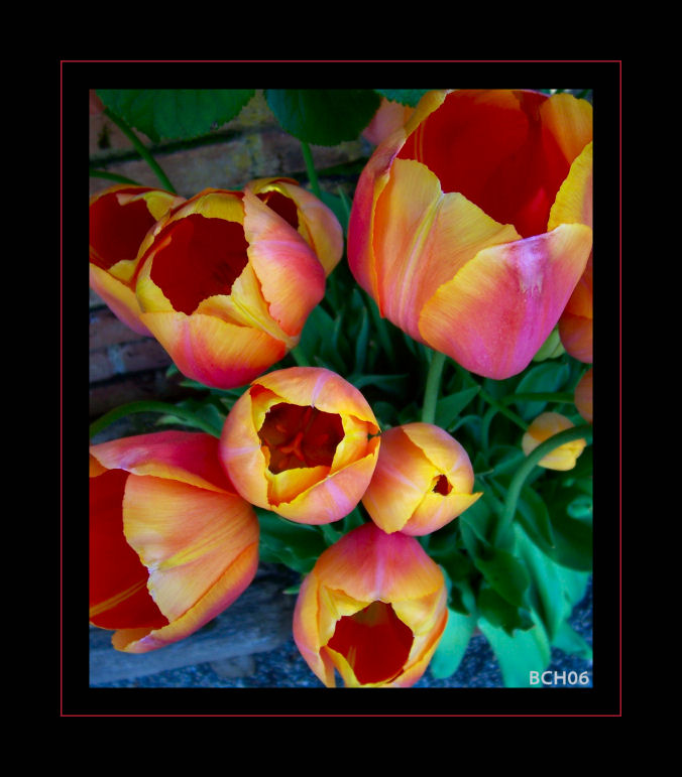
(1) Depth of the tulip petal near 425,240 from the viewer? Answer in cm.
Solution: 25.8
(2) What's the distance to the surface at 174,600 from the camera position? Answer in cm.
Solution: 27.8
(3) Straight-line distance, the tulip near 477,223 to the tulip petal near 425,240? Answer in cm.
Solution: 1.4
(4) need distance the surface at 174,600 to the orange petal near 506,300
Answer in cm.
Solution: 11.9
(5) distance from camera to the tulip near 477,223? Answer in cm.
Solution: 25.7
